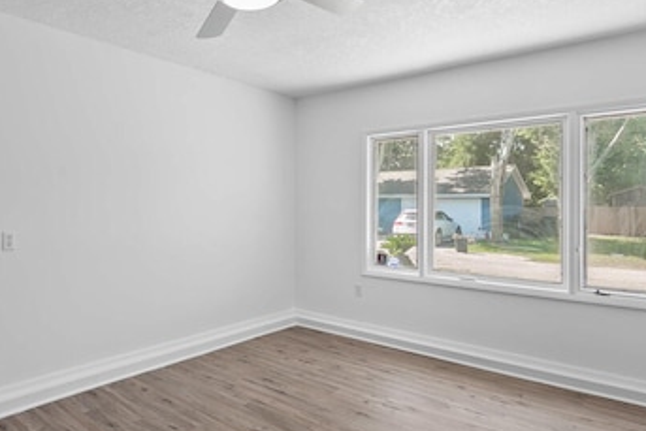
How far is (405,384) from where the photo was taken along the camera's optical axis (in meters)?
3.75

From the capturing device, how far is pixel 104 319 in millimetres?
3291

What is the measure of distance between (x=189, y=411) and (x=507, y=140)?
3477 millimetres

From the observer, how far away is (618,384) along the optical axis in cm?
386

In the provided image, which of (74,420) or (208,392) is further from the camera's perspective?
(208,392)

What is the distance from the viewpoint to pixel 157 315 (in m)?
3.74

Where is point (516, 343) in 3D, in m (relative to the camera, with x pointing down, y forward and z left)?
(1.06, 4.24, -1.50)

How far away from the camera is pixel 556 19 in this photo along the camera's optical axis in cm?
353

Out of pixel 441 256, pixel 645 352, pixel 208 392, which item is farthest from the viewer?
pixel 441 256

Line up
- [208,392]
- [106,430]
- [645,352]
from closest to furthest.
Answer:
[106,430] → [208,392] → [645,352]

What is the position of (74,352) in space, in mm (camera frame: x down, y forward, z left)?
(1022, 3062, 1843)

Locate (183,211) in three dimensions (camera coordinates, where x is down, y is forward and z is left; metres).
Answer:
(-0.03, 4.01, 1.29)

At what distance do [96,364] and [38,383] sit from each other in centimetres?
47

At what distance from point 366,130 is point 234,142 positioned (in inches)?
53.7

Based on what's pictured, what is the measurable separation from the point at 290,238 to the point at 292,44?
2.39 m

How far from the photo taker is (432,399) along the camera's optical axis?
351 centimetres

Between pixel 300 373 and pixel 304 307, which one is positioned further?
pixel 304 307

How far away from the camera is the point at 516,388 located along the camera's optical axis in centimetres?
389

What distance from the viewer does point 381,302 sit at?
4.88 m

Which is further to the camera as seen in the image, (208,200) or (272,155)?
(272,155)

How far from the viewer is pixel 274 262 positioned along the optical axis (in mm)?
5124

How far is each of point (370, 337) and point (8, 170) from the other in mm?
3649

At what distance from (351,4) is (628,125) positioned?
2.79m
